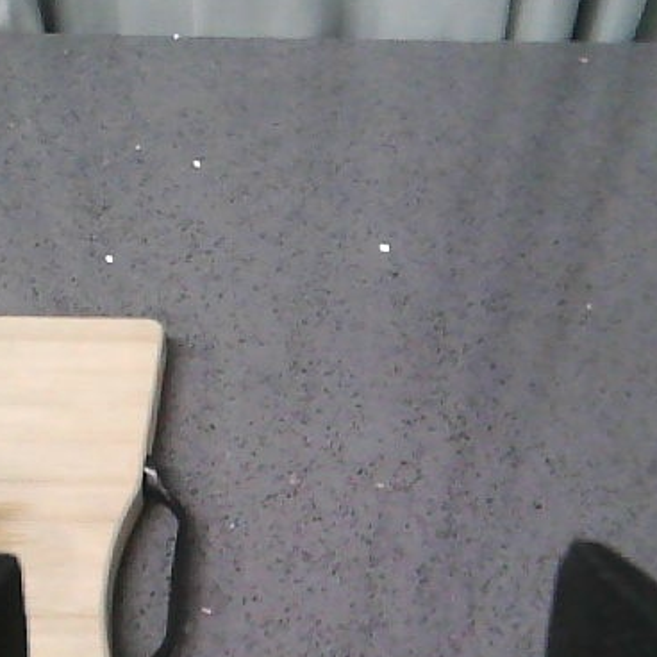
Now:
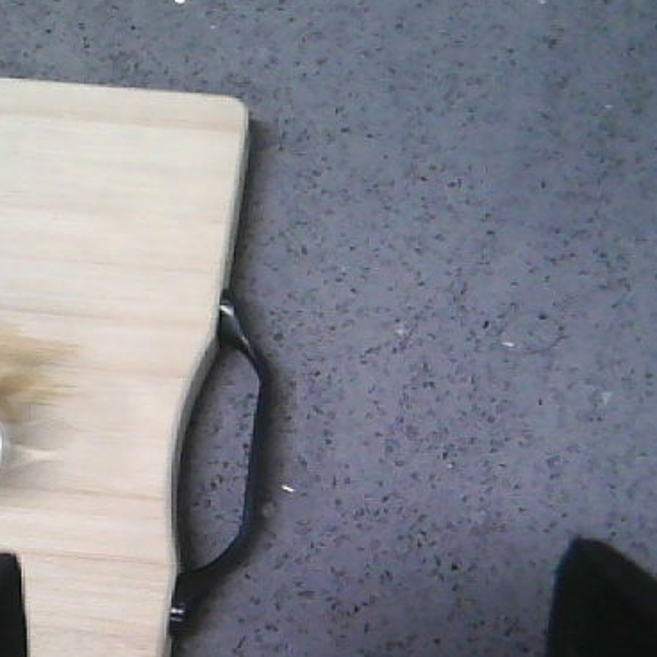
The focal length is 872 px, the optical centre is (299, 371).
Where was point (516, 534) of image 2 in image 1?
[396, 629]
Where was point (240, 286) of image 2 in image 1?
[161, 456]
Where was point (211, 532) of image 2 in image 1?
[140, 648]
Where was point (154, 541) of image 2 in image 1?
[92, 650]
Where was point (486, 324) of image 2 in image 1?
[360, 471]
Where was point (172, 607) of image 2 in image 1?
out of view
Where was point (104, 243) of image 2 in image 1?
[49, 426]
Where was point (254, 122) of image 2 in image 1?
[170, 338]
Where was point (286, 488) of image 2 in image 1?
[204, 610]
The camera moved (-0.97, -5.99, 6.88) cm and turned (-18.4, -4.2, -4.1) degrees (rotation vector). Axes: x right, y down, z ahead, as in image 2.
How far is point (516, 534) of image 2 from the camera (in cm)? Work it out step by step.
Match in image 1: (396, 629)
Lens distortion: small
With the camera's turn undone = (396, 629) rotated by (18.4, 4.2, 4.1) degrees = (448, 351)
Shift in y = 351 - 534 = -183 px
Pixels from centre = 351 - 371 = -20 px
Depth = (focal length * move down - pixels from centre * move ahead) / shift = (872 * (-5.99) - (-20) * 6.88) / (-183) = (-5223.28 - (-137.6)) / (-183) = -5085.68 / (-183) = 27.8 cm
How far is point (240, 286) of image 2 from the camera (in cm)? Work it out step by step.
Match in image 1: (161, 456)
Lens distortion: small
With the camera's turn undone = (161, 456) rotated by (18.4, 4.2, 4.1) degrees = (228, 165)
Shift in y = 165 - 286 = -121 px
Pixels from centre = 165 - 371 = -206 px
Depth = (focal length * move down - pixels from centre * move ahead) / shift = (872 * (-5.99) - (-206) * 6.88) / (-121) = (-5223.28 - (-1417.28)) / (-121) = -3806 / (-121) = 31.5 cm
